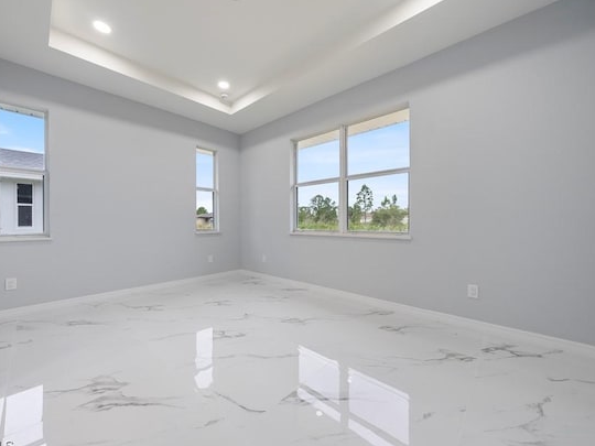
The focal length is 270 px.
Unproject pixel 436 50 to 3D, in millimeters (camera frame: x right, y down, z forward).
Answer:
(1425, -1776, 2861)

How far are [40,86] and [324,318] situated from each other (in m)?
4.20

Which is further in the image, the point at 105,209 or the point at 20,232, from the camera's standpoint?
the point at 105,209

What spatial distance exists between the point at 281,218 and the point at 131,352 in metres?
2.99

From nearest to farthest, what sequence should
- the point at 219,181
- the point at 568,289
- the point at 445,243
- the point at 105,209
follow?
the point at 568,289 → the point at 445,243 → the point at 105,209 → the point at 219,181

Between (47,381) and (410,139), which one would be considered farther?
(410,139)

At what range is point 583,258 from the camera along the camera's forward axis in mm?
2152

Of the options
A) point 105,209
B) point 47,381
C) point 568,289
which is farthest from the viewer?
point 105,209

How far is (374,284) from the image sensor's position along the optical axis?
337 centimetres

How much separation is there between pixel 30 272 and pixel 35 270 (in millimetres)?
50

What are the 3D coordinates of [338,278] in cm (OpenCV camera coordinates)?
(56, 76, 378)

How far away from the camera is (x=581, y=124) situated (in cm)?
216

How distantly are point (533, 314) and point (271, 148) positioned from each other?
13.2ft

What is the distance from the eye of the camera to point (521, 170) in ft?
7.90

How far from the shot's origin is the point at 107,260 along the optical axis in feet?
11.8

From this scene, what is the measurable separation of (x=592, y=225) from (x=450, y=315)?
4.29 ft

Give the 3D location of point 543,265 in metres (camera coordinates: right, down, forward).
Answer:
(2.02, 0.35, 2.31)

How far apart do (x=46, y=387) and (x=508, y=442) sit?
248 centimetres

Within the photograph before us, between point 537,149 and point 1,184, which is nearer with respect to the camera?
point 537,149

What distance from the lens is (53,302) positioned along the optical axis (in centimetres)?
312

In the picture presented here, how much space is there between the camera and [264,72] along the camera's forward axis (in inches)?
141

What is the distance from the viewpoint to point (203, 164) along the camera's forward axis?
4947 millimetres

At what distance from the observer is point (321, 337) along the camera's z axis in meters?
2.40
